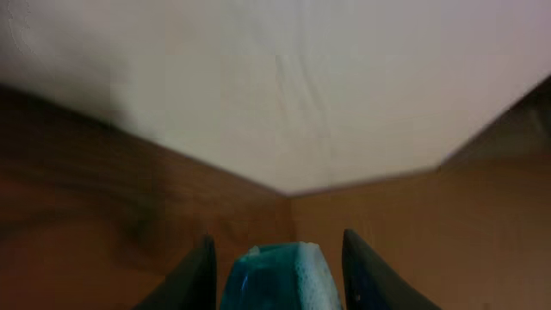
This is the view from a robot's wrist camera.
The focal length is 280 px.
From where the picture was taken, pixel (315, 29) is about 14 cm away.
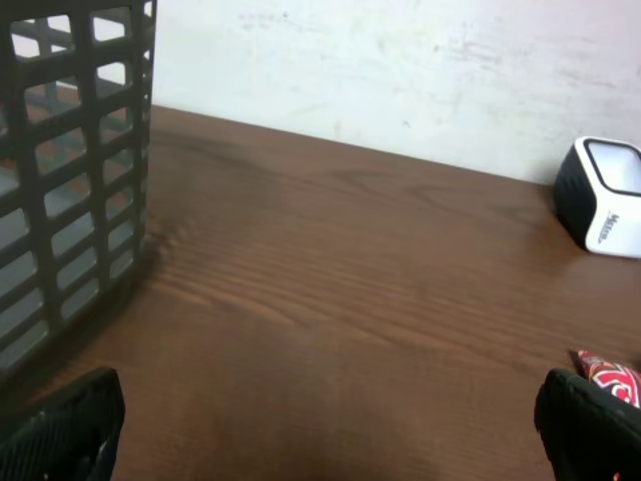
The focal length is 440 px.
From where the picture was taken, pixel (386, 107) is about 57 cm away.
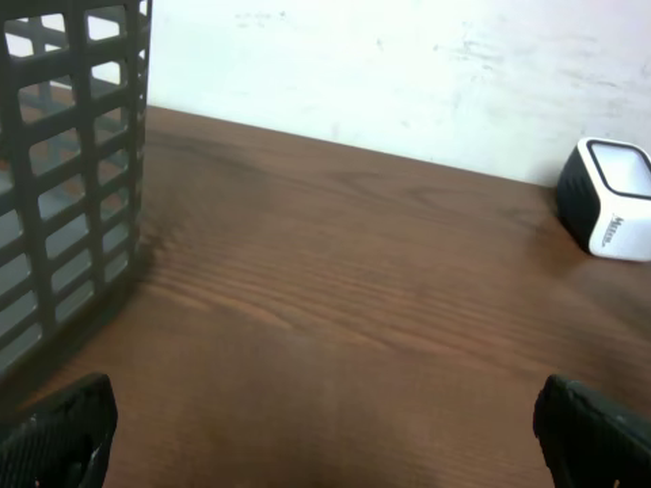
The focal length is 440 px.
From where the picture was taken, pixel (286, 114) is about 59 cm away.
